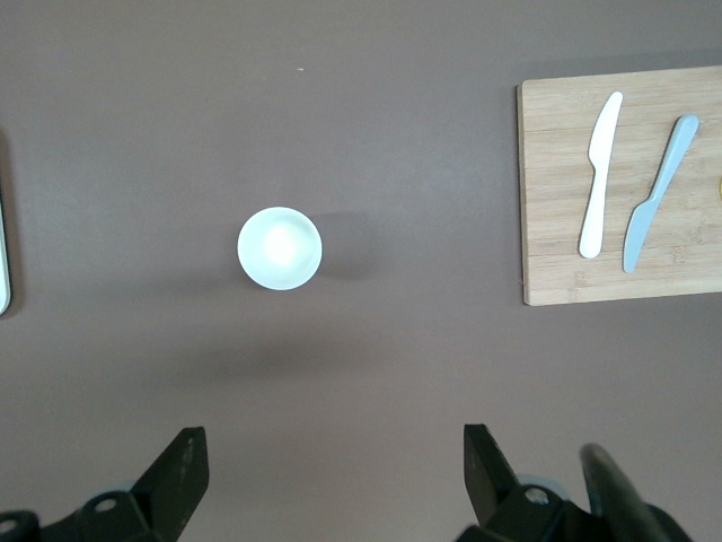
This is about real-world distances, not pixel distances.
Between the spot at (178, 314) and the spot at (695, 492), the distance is 25.3 inches.
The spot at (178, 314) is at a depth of 19.1 inches.
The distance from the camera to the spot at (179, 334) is 19.2 inches.
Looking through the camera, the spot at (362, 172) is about 18.5 inches away.
